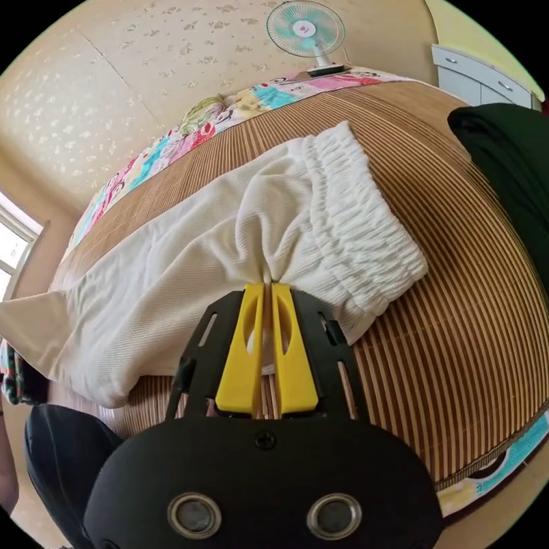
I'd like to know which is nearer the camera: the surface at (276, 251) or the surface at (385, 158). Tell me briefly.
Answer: The surface at (276, 251), I think.
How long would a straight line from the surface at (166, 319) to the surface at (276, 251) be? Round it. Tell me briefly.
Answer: They're about 11 cm apart.
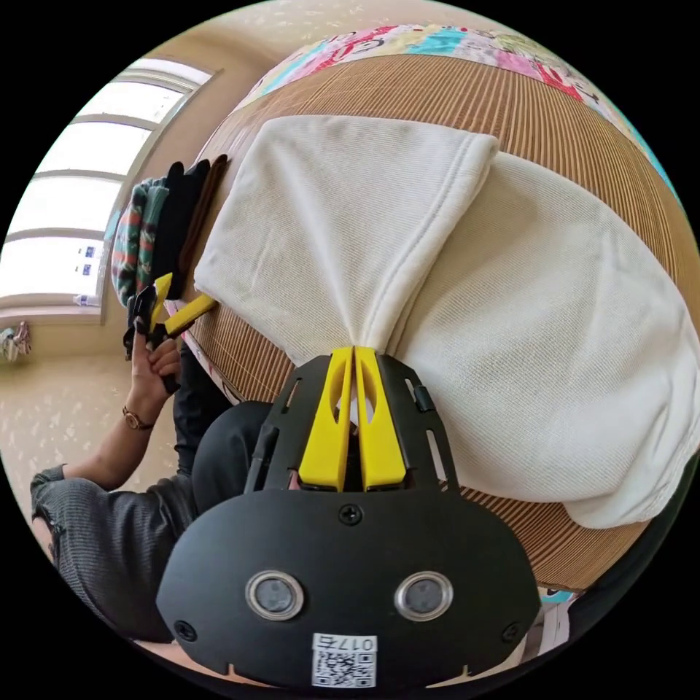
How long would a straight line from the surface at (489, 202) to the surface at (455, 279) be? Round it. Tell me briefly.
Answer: They're about 7 cm apart.
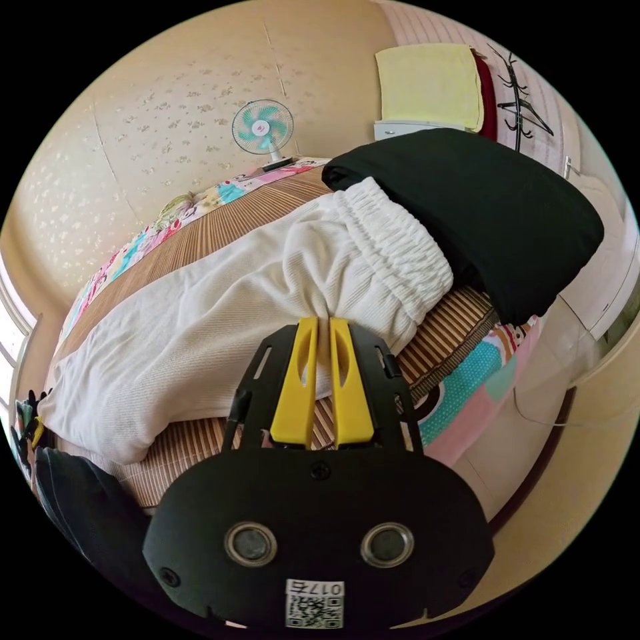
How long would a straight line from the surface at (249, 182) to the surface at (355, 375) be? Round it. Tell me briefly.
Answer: They're about 115 cm apart.
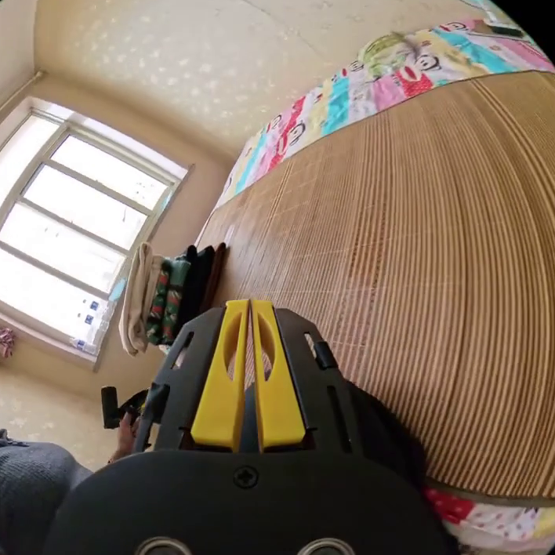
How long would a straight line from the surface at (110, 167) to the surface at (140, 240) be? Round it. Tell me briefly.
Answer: They're about 84 cm apart.
